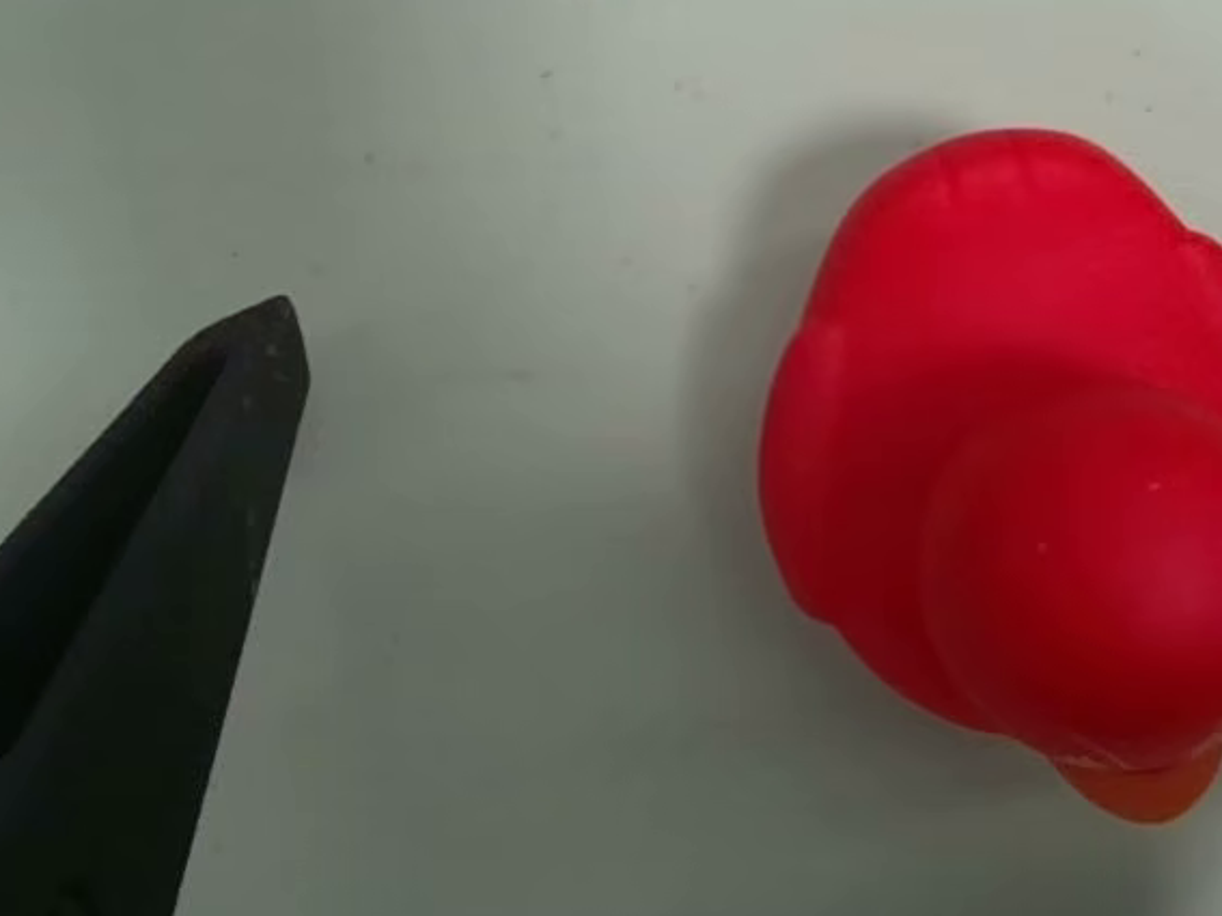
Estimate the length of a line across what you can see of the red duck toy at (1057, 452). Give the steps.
Actual size ~ 4.5 cm
Edge pixels: (918, 706), (1182, 226)
Size in the image = sqrt((1182 - 918)**2 + (706 - 226)**2) = 548 px
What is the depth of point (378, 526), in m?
0.138
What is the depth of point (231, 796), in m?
0.138
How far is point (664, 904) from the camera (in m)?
0.134
